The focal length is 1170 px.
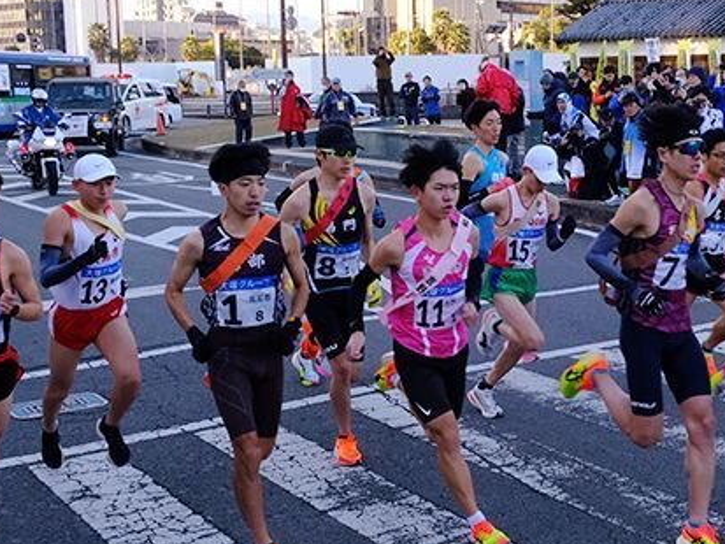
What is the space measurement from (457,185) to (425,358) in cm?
88

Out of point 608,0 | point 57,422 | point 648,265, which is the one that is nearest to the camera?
point 648,265

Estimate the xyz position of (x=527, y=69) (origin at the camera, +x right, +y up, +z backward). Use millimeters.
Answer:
(5101, 6280, -36000)

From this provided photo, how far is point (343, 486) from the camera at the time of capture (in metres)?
6.87

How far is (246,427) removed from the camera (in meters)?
5.58

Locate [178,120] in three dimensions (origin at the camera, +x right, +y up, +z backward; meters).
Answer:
(-7.10, 5.93, -47.09)

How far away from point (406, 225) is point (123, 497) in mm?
2363

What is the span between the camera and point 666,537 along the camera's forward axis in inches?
229

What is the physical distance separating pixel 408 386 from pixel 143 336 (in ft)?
19.8

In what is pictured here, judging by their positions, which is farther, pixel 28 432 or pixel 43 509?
pixel 28 432

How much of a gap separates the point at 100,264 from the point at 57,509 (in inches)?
54.3

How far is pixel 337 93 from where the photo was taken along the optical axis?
1031 inches

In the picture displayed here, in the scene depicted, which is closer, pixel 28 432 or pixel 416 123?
pixel 28 432

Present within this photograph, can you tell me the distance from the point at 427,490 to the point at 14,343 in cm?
577

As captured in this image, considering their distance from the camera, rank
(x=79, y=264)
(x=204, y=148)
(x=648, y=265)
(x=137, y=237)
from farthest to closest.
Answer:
1. (x=204, y=148)
2. (x=137, y=237)
3. (x=79, y=264)
4. (x=648, y=265)

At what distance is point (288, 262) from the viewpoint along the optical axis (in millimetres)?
5942

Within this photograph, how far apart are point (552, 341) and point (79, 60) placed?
39357 mm

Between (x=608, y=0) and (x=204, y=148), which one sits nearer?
(x=204, y=148)

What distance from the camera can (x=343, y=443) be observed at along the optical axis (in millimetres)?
7331

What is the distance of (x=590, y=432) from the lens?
25.1 feet

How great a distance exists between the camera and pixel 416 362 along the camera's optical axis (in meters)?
5.73

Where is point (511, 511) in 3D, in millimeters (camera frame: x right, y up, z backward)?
(808, -1299, -6316)

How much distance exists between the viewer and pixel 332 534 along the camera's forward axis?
6143 mm
